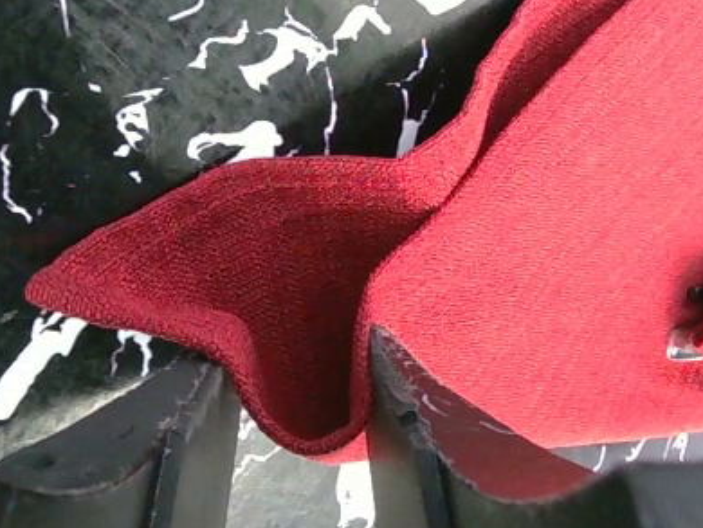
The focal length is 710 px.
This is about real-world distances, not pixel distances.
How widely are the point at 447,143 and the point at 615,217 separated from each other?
84mm

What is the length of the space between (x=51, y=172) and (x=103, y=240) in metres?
0.015

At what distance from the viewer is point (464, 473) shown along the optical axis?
79 millimetres

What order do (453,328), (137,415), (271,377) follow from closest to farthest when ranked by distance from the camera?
(137,415)
(271,377)
(453,328)

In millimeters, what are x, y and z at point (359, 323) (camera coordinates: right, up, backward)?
(2, -13, -155)

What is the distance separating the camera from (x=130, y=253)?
0.421 feet

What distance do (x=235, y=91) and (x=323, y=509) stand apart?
0.113 meters

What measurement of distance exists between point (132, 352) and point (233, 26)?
66 mm

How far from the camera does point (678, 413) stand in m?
0.280

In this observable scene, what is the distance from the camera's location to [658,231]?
0.783 feet

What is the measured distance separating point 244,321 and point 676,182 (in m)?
0.161

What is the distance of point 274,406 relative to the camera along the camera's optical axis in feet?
0.497

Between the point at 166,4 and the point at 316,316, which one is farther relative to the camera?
the point at 316,316

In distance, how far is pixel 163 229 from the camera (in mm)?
131

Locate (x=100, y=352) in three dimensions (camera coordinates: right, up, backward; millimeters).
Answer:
(-49, -17, -134)

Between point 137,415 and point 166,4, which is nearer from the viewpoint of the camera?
point 137,415

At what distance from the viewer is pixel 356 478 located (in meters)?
0.192

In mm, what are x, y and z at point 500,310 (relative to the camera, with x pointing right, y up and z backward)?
(40, -13, -192)

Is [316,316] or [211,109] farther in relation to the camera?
[316,316]

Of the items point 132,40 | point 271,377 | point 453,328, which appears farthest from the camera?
point 453,328

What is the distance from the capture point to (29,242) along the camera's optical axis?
11.9 centimetres

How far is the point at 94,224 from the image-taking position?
0.125 metres

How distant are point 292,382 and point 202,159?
0.054 meters
